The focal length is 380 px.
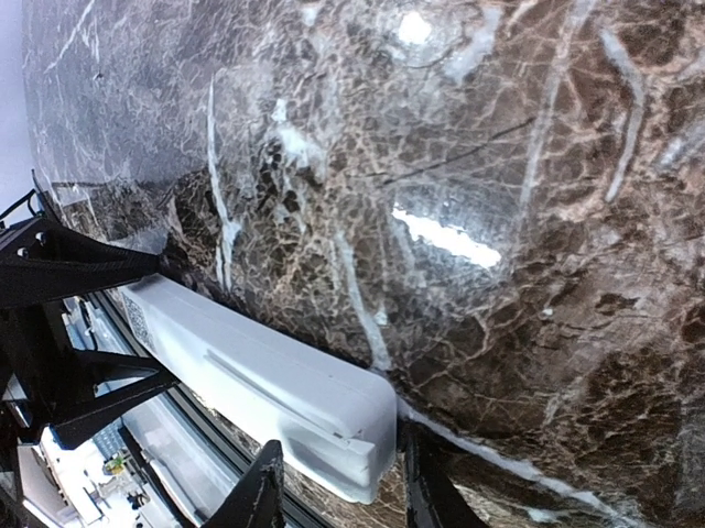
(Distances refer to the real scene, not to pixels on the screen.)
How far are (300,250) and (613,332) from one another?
7.5 centimetres

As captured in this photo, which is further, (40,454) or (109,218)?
(40,454)

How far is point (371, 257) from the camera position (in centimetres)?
8.3

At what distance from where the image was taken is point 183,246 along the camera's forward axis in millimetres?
144

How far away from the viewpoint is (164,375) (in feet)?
0.578

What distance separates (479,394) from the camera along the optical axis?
0.251 feet

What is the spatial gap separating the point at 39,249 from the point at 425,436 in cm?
18.6

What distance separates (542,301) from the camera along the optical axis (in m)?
0.061

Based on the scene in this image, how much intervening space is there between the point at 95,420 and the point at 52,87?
0.972 feet

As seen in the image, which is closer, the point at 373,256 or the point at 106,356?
the point at 373,256

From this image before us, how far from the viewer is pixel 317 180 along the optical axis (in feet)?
0.280

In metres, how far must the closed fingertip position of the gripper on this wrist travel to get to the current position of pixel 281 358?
0.032

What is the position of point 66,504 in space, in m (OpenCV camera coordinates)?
(-2.471, 2.151, 2.276)

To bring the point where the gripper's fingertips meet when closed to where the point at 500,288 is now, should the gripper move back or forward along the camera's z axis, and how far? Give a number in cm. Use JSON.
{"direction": "back", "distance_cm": 2.8}

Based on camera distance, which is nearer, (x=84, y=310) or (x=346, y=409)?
(x=346, y=409)

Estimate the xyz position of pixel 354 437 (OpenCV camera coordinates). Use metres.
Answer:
(0.003, 0.039, 0.079)

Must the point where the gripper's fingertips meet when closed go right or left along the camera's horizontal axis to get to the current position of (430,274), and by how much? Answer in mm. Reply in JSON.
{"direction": "right", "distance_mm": 17}

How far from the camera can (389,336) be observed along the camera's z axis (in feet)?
0.289

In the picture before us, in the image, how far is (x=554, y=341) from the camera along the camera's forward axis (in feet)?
0.201

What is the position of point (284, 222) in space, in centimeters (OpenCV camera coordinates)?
(-1.5, -1.1, 9.8)

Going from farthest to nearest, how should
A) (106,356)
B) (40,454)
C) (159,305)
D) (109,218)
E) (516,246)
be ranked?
(40,454), (109,218), (106,356), (159,305), (516,246)

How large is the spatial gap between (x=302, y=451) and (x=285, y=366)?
2.4cm

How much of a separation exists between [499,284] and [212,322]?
0.091m

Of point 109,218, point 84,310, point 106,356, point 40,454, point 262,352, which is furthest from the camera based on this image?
point 40,454

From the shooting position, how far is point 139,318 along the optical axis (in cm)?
15.2

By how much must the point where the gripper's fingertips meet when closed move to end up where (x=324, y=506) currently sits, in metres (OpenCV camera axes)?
(-0.009, 0.062, 0.059)

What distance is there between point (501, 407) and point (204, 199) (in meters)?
0.108
